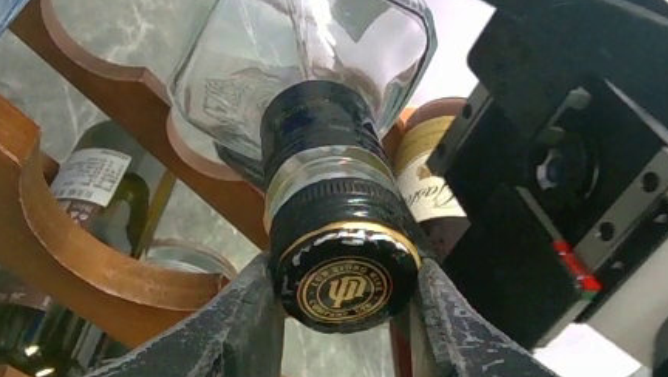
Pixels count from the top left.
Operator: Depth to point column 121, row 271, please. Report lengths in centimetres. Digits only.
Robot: 20.8
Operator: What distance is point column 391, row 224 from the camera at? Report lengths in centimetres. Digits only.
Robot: 13.0
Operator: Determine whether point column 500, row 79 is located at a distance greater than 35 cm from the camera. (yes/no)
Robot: no
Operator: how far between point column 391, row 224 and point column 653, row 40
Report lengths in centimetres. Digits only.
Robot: 8.8
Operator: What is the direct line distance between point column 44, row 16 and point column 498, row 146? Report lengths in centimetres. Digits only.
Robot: 26.9
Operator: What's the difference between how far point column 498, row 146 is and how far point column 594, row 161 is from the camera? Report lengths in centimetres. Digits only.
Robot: 3.6
